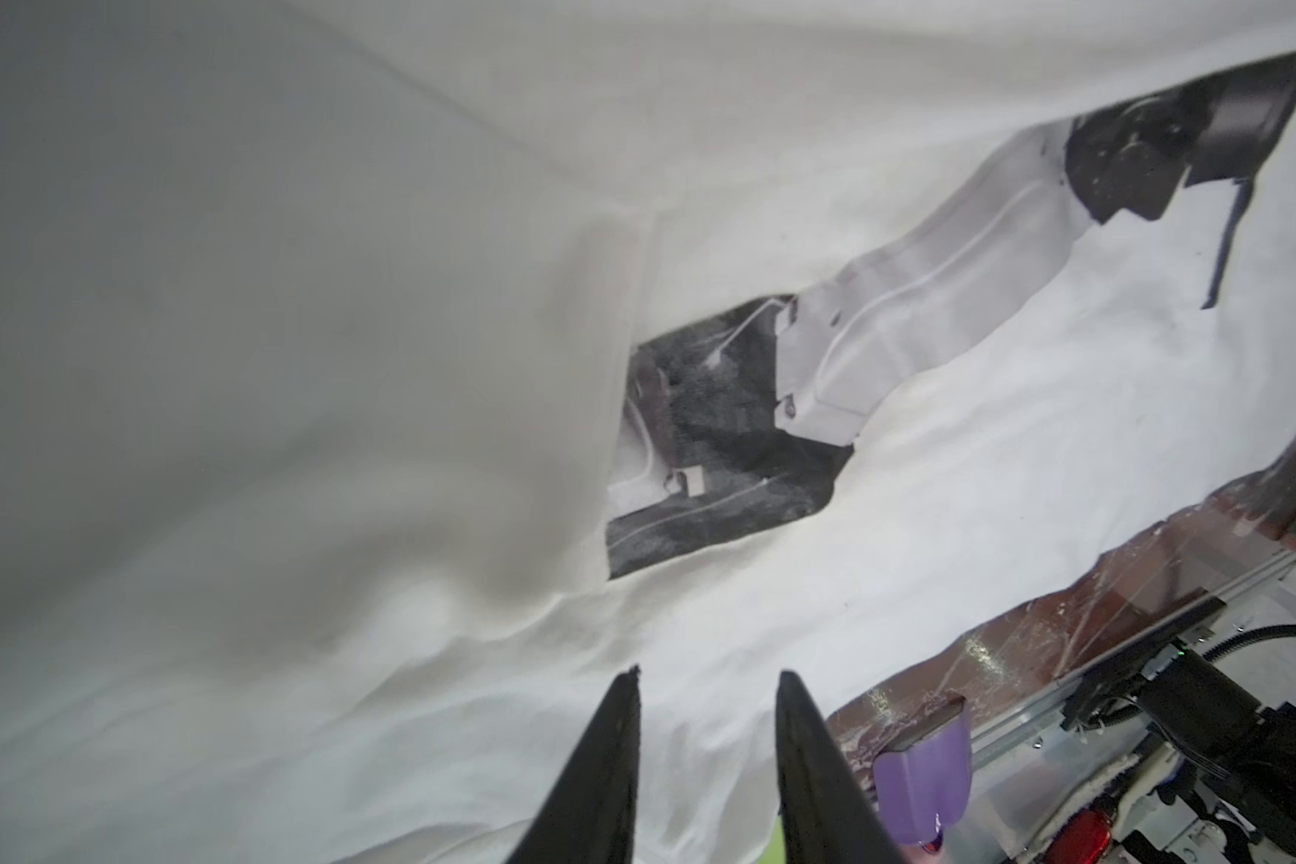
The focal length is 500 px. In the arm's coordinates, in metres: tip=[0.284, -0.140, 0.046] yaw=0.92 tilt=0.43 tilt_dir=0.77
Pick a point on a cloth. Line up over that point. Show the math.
Cloth: at (362, 206)
Spot straight below the gripper: (637, 555)
Offset right in the image ≈ -0.036 m
Offset up in the image ≈ 0.081 m
Image right, in the arm's axes = (cos(yaw), sin(yaw)) = (cos(0.92), sin(0.92)) = (0.606, 0.796)
Image up, in the arm's axes = (-sin(yaw), cos(yaw)) = (-0.796, 0.606)
Move = offset right × image right + offset up × image up = -0.036 × (0.606, 0.796) + 0.081 × (-0.796, 0.606) = (-0.086, 0.020) m
Goal = tip + move = (0.284, -0.140) + (-0.086, 0.020) = (0.198, -0.120) m
Length of the move = √((-0.086)² + 0.020²) = 0.088 m
Lined up before the move (within 0.02 m)? 0.088 ≥ 0.02, so no
